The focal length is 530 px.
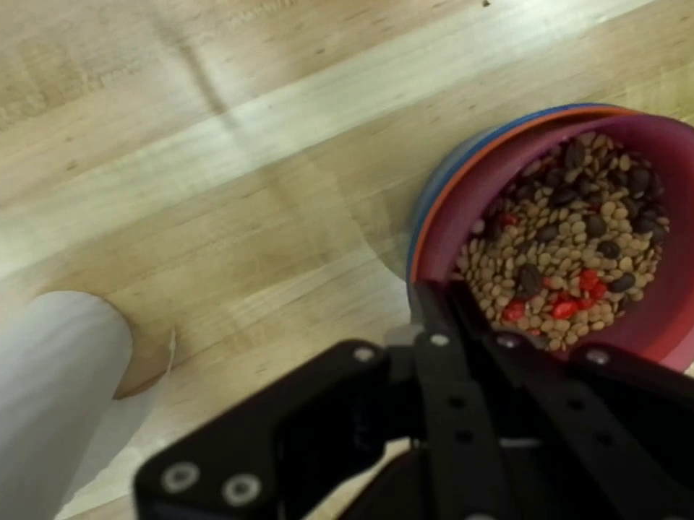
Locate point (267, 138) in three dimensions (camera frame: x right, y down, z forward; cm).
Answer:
(-3.4, -5.1, 22.3)

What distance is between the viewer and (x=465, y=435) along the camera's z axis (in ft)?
0.28

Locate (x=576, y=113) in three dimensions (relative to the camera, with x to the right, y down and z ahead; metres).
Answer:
(0.081, -0.052, 0.186)

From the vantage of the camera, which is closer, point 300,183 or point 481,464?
point 481,464

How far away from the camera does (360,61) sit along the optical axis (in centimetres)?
21.5

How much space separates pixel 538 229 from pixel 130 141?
0.17 meters

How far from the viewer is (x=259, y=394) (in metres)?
0.10

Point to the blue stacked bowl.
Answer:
(433, 190)

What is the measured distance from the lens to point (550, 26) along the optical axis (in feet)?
0.71

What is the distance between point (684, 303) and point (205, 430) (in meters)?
0.20

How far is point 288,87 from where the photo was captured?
0.22 metres

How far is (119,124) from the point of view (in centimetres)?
21.5

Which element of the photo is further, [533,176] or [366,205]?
[366,205]

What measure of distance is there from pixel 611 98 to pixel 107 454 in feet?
0.90

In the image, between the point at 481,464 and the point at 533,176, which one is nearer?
the point at 481,464

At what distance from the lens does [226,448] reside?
8.9cm

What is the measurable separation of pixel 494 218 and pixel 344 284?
0.07 metres

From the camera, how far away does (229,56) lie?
0.689ft
